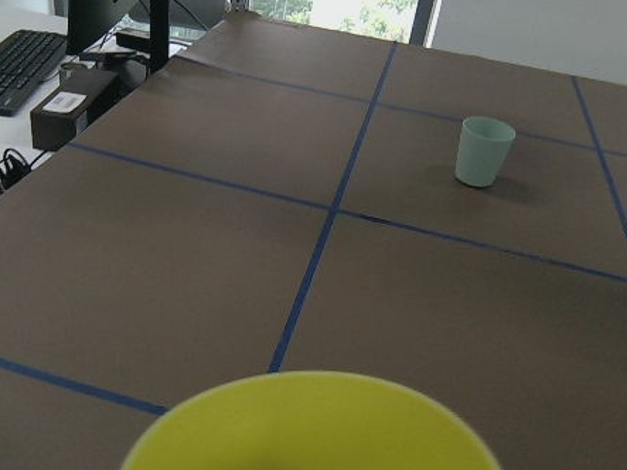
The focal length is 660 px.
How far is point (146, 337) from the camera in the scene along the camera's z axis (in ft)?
2.074

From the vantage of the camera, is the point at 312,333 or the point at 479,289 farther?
the point at 479,289

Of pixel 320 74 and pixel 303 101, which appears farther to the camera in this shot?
pixel 320 74

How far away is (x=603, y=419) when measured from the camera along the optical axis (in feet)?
2.120

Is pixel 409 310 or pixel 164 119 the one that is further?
pixel 164 119

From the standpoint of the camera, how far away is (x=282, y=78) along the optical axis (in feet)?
4.109

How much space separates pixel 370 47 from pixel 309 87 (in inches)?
12.39

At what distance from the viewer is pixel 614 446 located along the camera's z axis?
62.1cm

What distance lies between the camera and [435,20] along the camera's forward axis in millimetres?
2794

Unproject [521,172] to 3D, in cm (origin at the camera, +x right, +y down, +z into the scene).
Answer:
(32.8, -10.0, 107.1)

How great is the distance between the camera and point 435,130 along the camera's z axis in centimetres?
115.4

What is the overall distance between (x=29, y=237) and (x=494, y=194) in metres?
0.651

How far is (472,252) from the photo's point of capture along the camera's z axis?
0.853 meters

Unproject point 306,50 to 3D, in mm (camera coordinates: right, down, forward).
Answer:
(-16, -399, 1413)

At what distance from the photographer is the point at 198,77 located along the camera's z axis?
3.936 ft

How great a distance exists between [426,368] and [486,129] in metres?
0.480

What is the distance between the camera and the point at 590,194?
104.1cm

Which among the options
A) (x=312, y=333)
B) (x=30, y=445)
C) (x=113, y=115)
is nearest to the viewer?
(x=30, y=445)

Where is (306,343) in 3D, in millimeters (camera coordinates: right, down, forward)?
(-8, 109, 665)

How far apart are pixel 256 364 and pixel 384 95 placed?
2.499 feet

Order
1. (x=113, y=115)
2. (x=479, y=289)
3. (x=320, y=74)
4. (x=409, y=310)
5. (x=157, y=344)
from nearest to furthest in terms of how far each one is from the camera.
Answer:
(x=157, y=344), (x=409, y=310), (x=479, y=289), (x=113, y=115), (x=320, y=74)

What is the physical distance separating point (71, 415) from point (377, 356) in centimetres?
29.6

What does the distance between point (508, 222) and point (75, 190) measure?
58.4cm
